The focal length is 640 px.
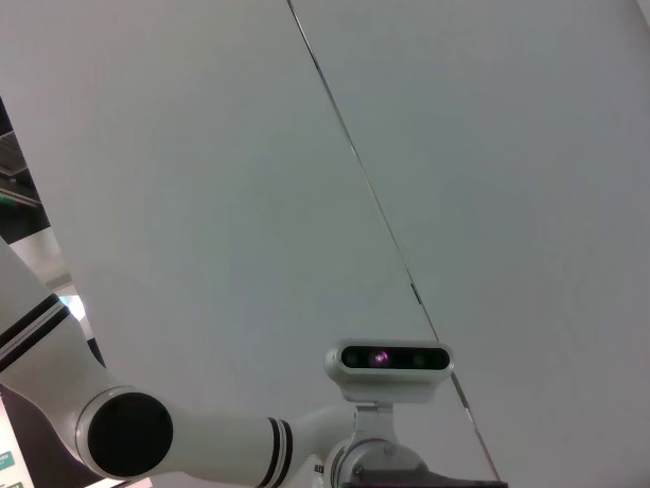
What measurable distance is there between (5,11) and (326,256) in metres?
0.533

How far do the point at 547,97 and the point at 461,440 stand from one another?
0.430 metres

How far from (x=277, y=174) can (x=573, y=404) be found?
455 mm

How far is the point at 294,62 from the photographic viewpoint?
82.1 centimetres

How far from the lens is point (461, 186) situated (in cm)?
79.2

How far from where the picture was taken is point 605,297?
76.6 cm

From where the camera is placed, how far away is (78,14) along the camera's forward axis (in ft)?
2.791

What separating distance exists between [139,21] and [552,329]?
64.9 centimetres

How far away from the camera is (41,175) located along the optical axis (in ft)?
2.785

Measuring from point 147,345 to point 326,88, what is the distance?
39.6cm

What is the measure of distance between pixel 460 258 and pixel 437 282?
0.136 feet

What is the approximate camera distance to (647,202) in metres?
0.762

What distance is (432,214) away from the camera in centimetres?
79.4

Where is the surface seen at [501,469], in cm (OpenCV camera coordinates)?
(21.1, 27.1, 77.2)

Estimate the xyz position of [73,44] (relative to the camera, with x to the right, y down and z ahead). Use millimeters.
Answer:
(-326, -260, 849)

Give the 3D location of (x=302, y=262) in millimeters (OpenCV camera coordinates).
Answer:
(-28, 23, 808)

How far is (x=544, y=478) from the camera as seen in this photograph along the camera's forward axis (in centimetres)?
76.6

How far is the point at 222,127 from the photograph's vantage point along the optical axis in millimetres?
825
